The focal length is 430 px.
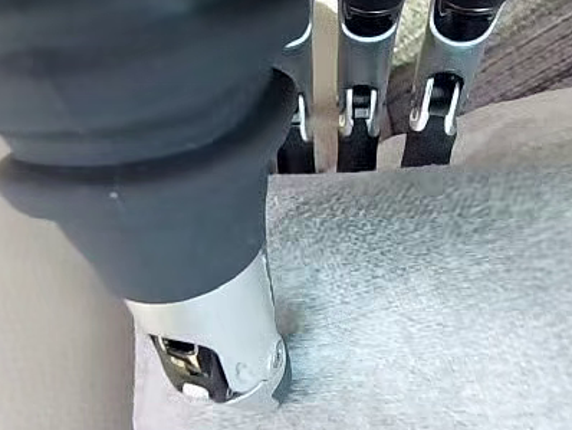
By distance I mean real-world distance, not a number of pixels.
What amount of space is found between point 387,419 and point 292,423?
0.023 m

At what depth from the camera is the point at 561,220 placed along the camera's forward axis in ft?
0.338

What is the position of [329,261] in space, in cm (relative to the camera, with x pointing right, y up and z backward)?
(1.2, -1.3, -11.8)

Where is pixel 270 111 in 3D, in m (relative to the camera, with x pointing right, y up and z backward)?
(-0.002, 0.015, -0.063)

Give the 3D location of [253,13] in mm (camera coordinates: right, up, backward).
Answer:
(-4, 24, -51)

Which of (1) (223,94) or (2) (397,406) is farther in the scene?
(2) (397,406)

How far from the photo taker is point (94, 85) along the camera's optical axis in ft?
0.150

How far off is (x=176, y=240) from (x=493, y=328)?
7.6 cm

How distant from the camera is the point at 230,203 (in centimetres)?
6.4

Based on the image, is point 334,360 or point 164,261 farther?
point 334,360

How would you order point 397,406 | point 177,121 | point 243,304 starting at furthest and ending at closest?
point 397,406
point 243,304
point 177,121

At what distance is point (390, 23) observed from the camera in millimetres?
125

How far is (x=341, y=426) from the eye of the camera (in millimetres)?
103

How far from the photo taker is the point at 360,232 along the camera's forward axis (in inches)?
4.68

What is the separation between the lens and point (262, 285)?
0.269 feet

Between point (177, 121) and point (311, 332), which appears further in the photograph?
point (311, 332)

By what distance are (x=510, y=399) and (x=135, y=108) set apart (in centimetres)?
9.3

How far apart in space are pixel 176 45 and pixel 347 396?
0.089m

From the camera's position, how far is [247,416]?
11.1cm

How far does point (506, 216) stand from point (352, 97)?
6.0cm

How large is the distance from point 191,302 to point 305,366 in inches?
1.99

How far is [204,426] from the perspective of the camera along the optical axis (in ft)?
0.378

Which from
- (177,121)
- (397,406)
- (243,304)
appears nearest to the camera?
(177,121)
